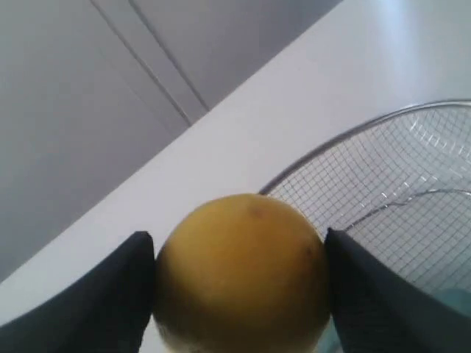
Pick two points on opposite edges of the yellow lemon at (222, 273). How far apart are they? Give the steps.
Actual size ≈ 5.1 cm
Endpoints: (157, 273), (327, 273)
Size in the image = 327 - 157 = 170 px
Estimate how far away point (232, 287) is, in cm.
9.5
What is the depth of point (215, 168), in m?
0.467
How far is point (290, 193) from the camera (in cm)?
31.7
